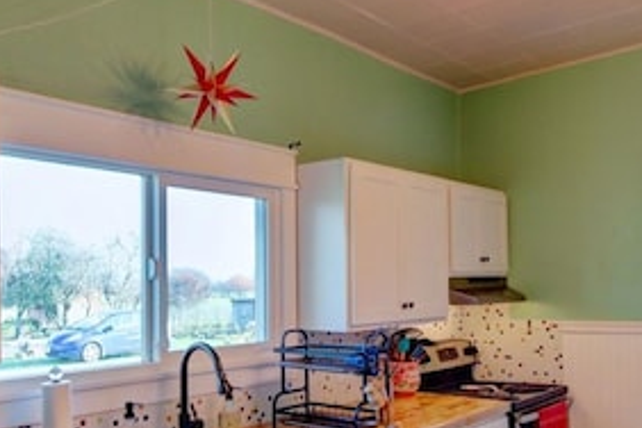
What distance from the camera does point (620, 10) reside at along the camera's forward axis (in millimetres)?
3381

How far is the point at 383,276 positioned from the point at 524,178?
1509 millimetres

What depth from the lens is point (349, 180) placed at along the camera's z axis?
9.76 ft

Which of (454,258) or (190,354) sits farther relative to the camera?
(454,258)

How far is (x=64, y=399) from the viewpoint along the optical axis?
1.94 meters

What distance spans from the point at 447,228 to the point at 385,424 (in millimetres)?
1292

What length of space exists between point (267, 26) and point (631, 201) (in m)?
2.21

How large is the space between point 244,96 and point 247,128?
39cm

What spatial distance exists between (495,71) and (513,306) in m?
1.42

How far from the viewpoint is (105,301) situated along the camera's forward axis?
7.77 ft

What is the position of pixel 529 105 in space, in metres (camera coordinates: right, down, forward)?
(1.25, -0.64, 4.21)

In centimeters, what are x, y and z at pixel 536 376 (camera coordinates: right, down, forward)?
(127, 98, 399)

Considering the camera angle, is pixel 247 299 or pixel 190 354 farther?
pixel 247 299

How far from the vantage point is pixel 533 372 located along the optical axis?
13.1 feet

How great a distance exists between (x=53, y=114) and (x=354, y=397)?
194 centimetres

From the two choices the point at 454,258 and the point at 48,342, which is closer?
the point at 48,342

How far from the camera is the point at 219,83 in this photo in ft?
8.26

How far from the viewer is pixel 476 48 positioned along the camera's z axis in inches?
149

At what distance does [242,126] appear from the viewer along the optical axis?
2.92 meters

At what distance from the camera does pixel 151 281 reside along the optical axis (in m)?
2.52

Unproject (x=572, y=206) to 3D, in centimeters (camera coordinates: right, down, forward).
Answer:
(145, -3, 401)

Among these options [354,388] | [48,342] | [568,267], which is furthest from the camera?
[568,267]

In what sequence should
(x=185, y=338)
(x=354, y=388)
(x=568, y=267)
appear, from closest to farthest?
(x=185, y=338) < (x=354, y=388) < (x=568, y=267)
